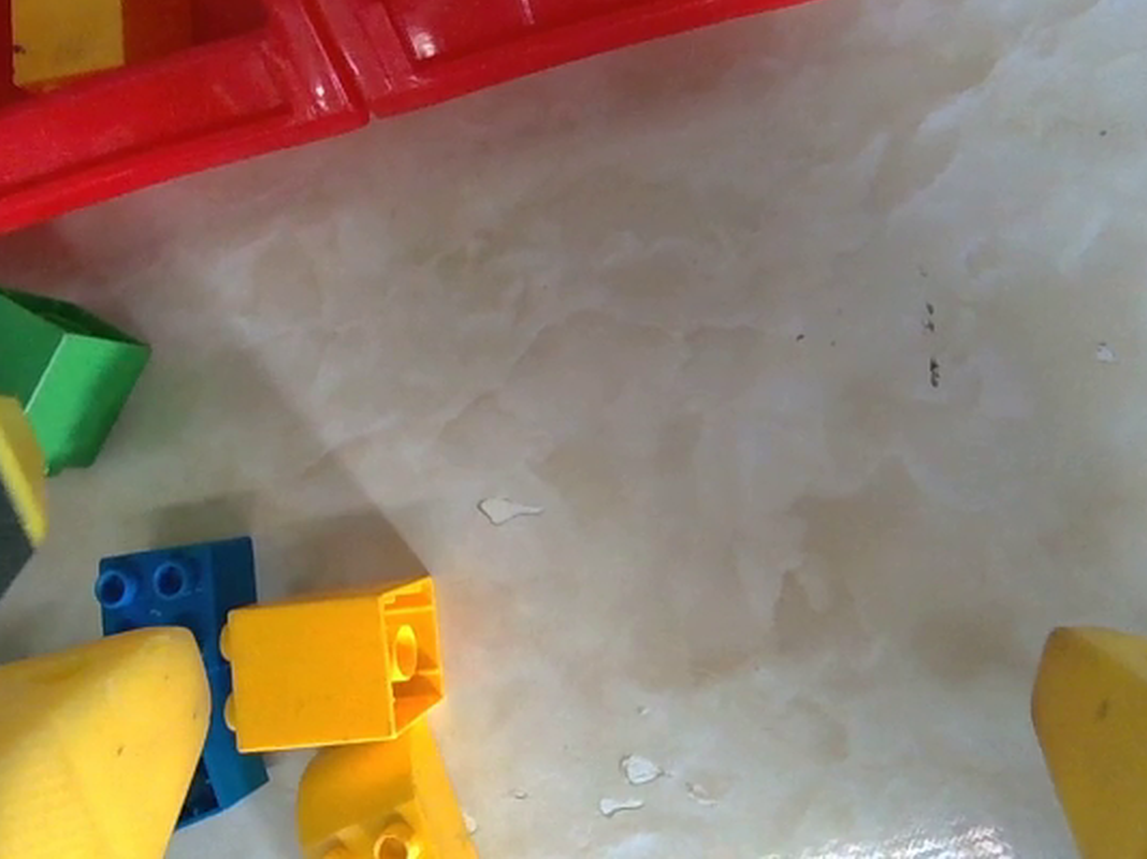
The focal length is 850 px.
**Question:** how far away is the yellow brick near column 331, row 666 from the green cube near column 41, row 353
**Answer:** roughly 0.109 m

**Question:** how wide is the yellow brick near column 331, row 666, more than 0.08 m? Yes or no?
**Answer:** no

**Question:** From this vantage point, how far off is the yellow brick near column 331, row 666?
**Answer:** roughly 0.189 m

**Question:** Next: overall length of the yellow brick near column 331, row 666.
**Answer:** roughly 0.048 m

